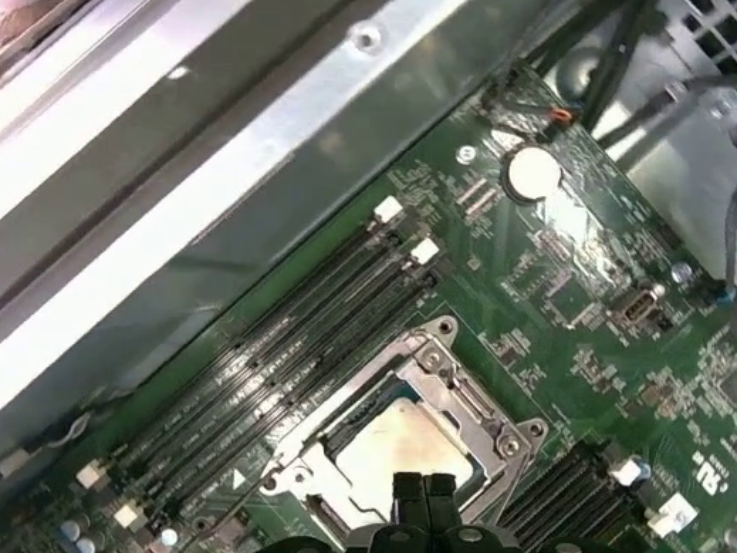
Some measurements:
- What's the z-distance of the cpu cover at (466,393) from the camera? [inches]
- 8.6 in.
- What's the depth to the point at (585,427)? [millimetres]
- 225 mm.
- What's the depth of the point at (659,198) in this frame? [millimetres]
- 239 mm.
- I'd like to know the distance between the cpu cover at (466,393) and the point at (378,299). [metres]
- 0.050 m.
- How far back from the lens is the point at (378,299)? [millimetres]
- 223 mm.
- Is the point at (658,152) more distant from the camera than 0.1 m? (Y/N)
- Y.
